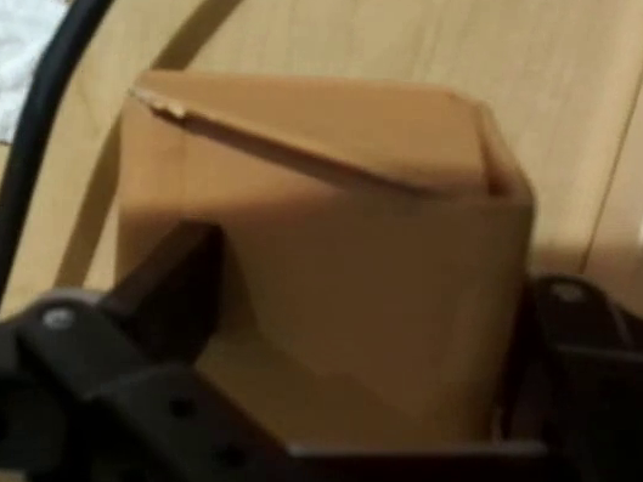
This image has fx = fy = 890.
The distance from the camera to pixel (639, 28) is 26 centimetres.
As the crow flies, pixel (37, 288) to pixel (407, 265) is 10 centimetres.
Along the camera's viewing axis, pixel (233, 226) is 15 centimetres out.
Judging by eye, pixel (407, 265) is 14 centimetres from the camera.
Pixel (263, 197) lies at a distance from pixel (40, 272) of about 8 centimetres.
